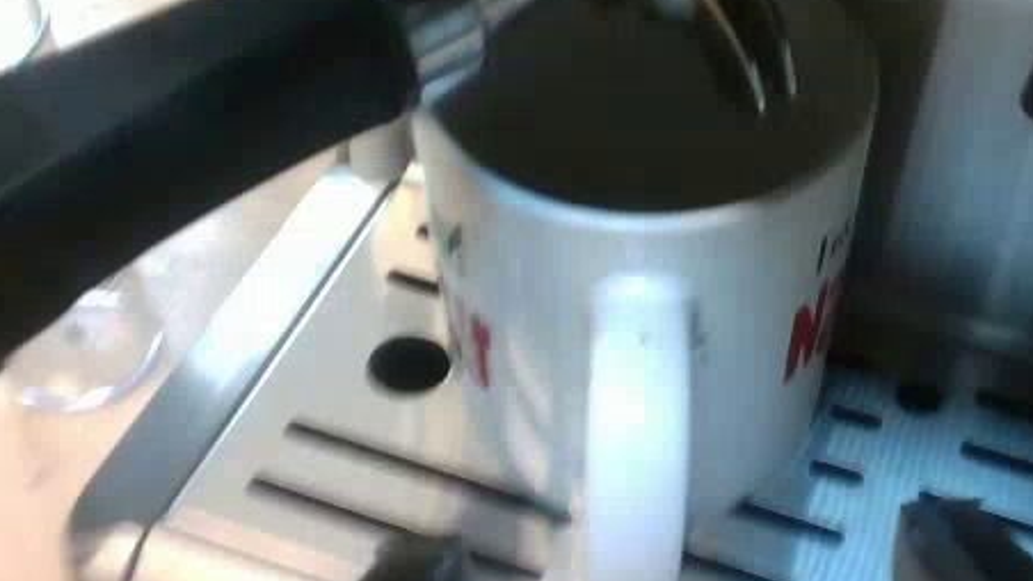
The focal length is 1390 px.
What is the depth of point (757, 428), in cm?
27.1
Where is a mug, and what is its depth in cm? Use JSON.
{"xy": [641, 236], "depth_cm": 21.7}
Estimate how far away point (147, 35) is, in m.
0.166
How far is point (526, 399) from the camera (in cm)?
26.1
